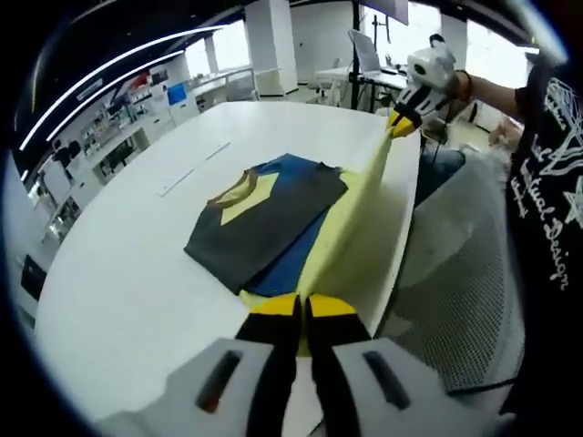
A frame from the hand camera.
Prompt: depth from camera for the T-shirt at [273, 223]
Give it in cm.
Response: 33.8

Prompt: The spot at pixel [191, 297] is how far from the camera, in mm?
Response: 256

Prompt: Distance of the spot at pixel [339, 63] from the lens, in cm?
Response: 241.4

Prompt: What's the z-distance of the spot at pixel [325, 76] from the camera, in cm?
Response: 188.4

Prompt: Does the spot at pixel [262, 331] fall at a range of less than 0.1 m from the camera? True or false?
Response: true

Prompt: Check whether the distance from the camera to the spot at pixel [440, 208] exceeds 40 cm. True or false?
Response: false

